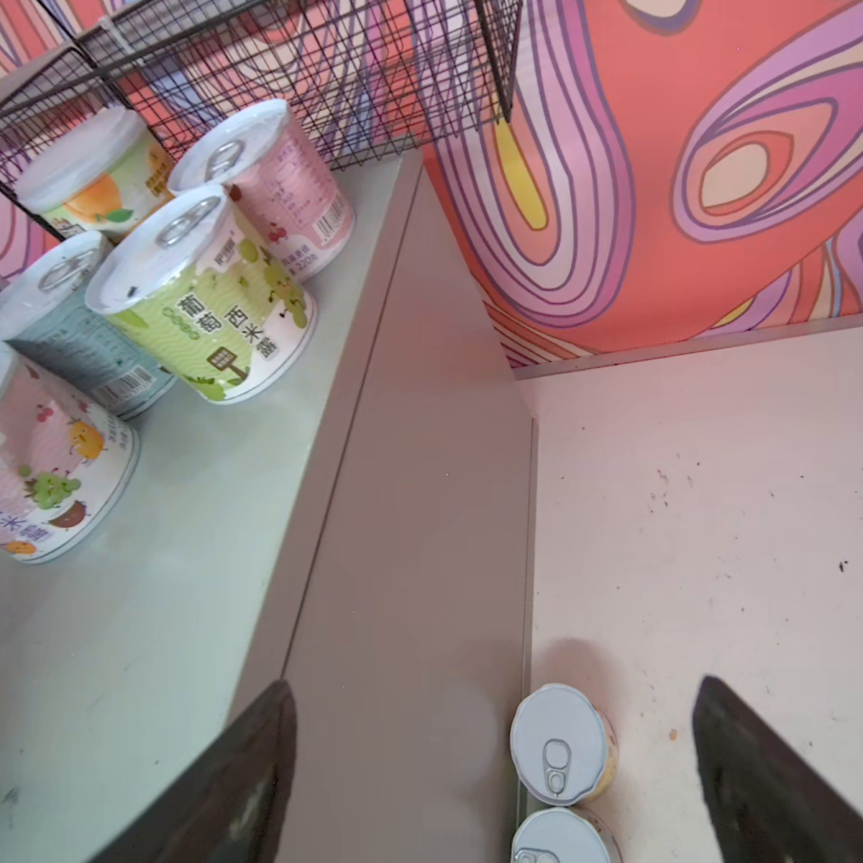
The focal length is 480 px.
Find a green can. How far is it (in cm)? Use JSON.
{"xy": [190, 285], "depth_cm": 19.9}
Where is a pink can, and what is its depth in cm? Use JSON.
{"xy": [257, 154], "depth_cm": 23.7}
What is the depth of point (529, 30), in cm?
39.9
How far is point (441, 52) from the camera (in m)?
0.421
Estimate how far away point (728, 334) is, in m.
0.597
